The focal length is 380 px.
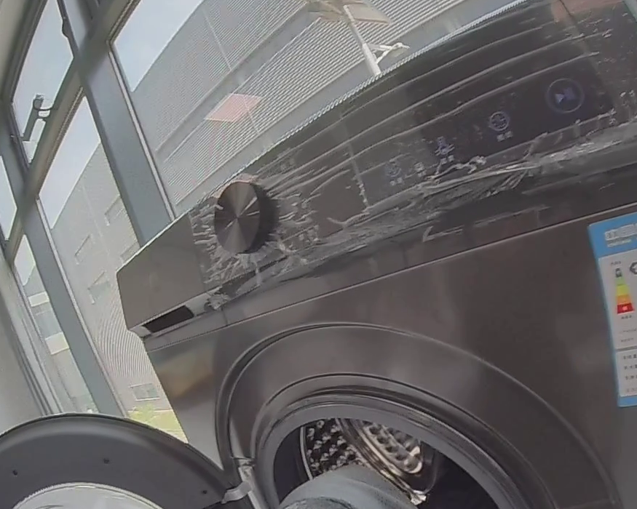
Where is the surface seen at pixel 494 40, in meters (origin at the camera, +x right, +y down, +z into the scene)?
(0.099, -0.124, 0.198)

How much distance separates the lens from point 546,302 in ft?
0.670

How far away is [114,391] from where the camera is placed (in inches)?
92.19

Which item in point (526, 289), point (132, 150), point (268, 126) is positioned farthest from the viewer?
point (132, 150)

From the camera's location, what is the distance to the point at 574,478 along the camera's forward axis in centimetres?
20.6

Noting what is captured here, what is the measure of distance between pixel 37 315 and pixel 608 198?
3.889 meters

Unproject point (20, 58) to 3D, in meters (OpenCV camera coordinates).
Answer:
(-1.872, -1.404, 1.971)

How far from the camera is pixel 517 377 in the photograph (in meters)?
0.221

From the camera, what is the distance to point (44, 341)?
2.915 metres

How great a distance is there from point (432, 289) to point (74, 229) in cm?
244.5

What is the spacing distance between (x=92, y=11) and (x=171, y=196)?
99.5 cm

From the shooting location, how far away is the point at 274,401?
1.197 feet

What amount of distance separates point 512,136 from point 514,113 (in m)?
0.013

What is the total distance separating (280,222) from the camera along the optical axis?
29.5 cm

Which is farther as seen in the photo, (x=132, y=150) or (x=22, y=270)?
(x=22, y=270)

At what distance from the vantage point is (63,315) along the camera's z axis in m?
2.306

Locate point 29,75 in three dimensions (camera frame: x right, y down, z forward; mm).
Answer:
(-1777, -1249, 1975)

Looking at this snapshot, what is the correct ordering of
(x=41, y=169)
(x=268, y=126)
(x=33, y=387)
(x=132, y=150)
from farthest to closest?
(x=33, y=387)
(x=41, y=169)
(x=132, y=150)
(x=268, y=126)

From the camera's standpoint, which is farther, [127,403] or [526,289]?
[127,403]

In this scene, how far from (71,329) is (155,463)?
2.480 meters

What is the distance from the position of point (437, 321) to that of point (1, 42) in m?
3.021

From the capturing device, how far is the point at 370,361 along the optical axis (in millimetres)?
288

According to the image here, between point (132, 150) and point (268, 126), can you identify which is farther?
point (132, 150)
